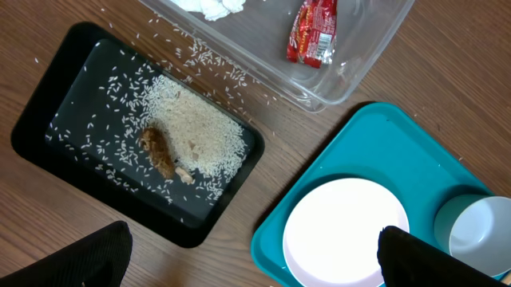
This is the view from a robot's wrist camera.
Exercise: find the lateral displacement from the fingertips to the red wrapper at (313, 32).
A: left: 70 mm B: right: 70 mm
B
Is the teal tray at (382, 151) left or right of the gripper, and by how much?
A: left: 183 mm B: right: 183 mm
B
For pointing straight at the red wrapper at (313, 32), is the needed shift up or down in the camera frame?
A: down B: up
B
How far across, left or right, is the black tray at (68, 96) from the jaws?
A: right: 250 mm B: left: 250 mm
B
How much left-right adjustment before the fingers are lined up with the white plate at (339, 218)?
A: left: 123 mm B: right: 123 mm
B
please estimate depth for the teal tray at (382, 151)
A: 378 mm B: 251 mm C: 166 mm D: 110 mm
A
